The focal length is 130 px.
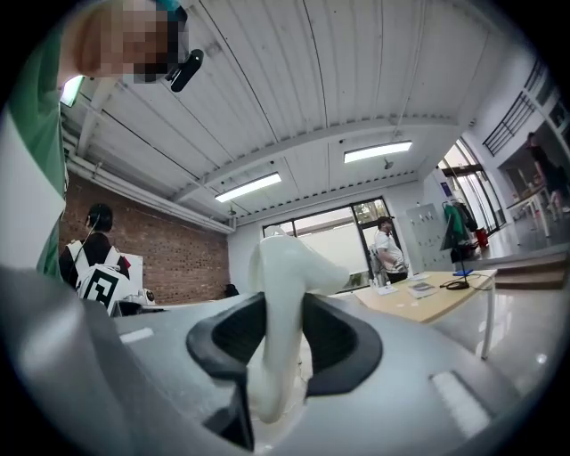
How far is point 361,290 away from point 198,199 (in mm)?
4231

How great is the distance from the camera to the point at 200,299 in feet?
8.02

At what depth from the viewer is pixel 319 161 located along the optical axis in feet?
7.40

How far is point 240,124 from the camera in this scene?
1.37 metres

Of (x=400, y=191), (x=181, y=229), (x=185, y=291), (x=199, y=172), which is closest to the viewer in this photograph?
(x=199, y=172)

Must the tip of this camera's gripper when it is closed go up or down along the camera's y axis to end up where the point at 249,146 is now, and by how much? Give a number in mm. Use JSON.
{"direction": "up", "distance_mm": 1214}

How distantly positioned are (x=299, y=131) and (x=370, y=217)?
2.80 m

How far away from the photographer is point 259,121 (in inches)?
54.78

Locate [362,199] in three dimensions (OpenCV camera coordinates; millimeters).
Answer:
(2006, -758, 3304)

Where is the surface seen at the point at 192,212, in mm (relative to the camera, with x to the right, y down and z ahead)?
(-1925, -300, 2391)

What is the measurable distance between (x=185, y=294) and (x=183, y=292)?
0.07 meters

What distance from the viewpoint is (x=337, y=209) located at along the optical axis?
3542 mm

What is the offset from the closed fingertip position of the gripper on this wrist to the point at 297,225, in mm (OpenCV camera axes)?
(299, -92, 3634)

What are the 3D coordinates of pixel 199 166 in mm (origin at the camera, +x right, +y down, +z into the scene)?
(-1409, -970, 1830)

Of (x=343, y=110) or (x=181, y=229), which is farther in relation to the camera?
(x=181, y=229)

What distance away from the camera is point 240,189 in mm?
2035

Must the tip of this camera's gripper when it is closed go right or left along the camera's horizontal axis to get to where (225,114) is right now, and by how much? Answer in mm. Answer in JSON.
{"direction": "left", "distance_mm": 706}

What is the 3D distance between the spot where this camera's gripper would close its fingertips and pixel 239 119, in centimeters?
188.9

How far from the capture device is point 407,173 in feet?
9.21

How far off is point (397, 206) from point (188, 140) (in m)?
4.38

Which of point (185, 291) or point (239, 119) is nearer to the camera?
point (239, 119)

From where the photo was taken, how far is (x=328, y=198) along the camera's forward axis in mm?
3269

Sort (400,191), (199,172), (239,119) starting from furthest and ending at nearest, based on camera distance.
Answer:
(400,191) > (199,172) > (239,119)

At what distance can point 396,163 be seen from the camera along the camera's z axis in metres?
2.42

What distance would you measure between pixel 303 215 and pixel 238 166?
2.28m

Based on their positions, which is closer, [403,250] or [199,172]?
[199,172]

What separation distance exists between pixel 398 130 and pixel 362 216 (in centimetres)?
221.6
